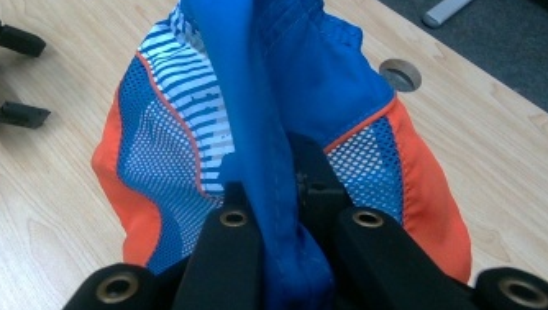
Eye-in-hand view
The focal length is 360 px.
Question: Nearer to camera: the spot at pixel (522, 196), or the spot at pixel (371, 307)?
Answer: Looks like the spot at pixel (371, 307).

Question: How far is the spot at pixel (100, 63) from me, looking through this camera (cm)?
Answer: It's roughly 37.5 centimetres from the lens.

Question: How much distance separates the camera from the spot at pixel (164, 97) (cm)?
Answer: I'd estimate 11.9 centimetres.

